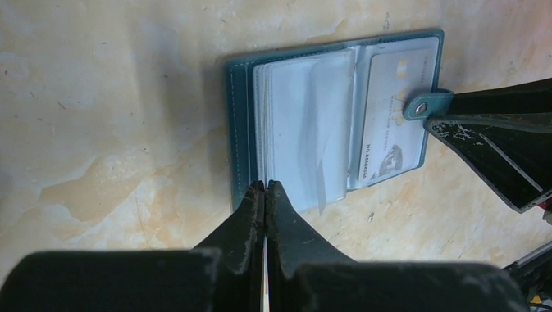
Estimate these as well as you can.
Q1. the depth at point x=17, y=309?
A1. Roughly 3.0 centimeters

Q2. how far away is point x=531, y=29 from the camera in this shot
A2. Roughly 29.0 centimeters

Q3. I'd like the distance from the camera to point x=6, y=110.
A3. Roughly 13.6 centimeters

